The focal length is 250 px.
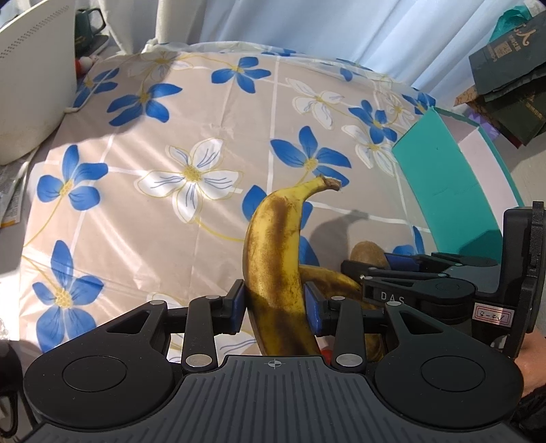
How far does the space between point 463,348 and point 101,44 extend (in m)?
0.62

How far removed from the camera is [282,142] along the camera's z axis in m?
0.32

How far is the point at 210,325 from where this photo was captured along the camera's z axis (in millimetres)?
80

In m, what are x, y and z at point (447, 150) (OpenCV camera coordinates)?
(0.236, -0.101, 0.277)

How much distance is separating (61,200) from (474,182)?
19.30 inches

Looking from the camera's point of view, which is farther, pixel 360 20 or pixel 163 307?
pixel 360 20

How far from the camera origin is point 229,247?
0.24 meters

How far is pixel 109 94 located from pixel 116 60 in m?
0.10

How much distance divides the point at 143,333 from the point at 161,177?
21.6 centimetres

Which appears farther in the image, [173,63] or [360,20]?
[360,20]

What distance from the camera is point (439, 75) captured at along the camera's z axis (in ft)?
1.68

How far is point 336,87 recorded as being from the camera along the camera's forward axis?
1.341 feet

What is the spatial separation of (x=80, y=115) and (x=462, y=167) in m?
0.52

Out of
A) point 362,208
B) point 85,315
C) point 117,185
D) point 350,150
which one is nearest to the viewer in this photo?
point 85,315

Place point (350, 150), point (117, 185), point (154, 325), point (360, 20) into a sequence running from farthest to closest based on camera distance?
point (360, 20) → point (350, 150) → point (117, 185) → point (154, 325)

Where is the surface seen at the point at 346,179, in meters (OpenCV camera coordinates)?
(0.095, -0.059, 0.320)

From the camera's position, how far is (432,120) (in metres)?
0.29

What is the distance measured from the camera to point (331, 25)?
1.352 ft

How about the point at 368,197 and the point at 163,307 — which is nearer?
the point at 163,307

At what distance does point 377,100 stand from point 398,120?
0.187 ft

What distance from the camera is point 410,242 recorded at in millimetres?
310

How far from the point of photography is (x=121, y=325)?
7.5 centimetres

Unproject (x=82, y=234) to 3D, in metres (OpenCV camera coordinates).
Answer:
(-0.192, 0.010, 0.205)
